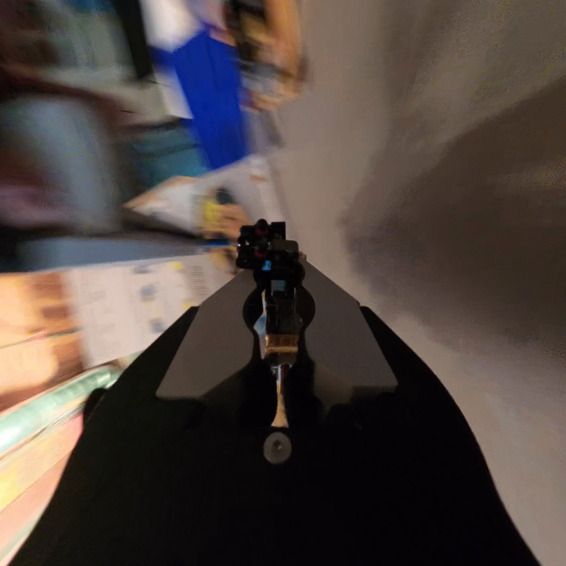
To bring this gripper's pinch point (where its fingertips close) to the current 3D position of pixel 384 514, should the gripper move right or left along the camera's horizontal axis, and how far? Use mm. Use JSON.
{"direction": "right", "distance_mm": 18}

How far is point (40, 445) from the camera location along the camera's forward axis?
1.978 meters

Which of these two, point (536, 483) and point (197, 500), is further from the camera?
point (536, 483)

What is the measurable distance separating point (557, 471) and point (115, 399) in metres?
0.132

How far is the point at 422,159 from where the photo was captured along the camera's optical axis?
8.6 cm

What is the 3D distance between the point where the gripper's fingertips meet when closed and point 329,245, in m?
0.076

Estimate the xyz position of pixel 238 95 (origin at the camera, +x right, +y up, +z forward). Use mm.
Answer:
(-72, 308, 390)

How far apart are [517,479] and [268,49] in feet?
0.994

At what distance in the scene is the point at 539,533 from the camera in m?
0.088

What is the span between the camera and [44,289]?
313.0cm

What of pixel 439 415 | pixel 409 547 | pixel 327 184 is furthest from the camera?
pixel 327 184

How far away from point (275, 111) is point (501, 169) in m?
0.249

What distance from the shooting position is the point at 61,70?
3.707 meters

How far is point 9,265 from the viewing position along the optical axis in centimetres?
8.3

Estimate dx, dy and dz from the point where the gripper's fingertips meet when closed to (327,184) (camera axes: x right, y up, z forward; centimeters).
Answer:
(3.3, 5.8, 2.3)

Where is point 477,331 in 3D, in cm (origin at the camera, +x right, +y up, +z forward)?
(7.0, -1.7, 8.5)

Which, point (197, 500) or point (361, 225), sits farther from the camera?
point (361, 225)

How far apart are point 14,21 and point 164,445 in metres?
6.478

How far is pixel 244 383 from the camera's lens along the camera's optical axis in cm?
6.9

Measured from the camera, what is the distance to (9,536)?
5.189ft

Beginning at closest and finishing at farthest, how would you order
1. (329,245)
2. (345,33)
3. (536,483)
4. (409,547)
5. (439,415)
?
(409,547)
(439,415)
(536,483)
(345,33)
(329,245)

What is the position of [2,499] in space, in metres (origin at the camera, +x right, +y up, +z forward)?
(-1.926, -1.490, 1.632)

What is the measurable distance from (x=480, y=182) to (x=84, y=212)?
0.135 metres

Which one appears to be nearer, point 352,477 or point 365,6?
point 352,477

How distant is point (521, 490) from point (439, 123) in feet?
0.445

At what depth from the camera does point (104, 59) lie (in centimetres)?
385.6

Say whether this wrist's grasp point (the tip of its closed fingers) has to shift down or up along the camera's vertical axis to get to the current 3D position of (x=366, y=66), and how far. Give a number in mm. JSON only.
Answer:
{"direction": "up", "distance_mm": 77}
